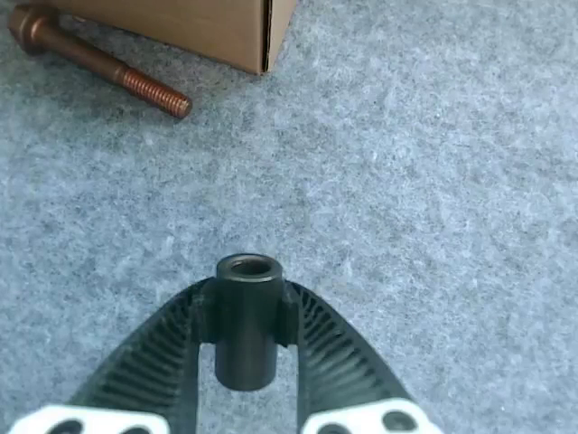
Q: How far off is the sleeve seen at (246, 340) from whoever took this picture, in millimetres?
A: 111 mm.
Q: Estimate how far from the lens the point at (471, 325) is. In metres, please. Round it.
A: 0.15 m.
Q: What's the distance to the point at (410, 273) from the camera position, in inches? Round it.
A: 6 in.
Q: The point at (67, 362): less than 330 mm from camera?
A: Yes.
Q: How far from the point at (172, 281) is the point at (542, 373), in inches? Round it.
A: 5 in.
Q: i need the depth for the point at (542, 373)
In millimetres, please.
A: 150 mm.
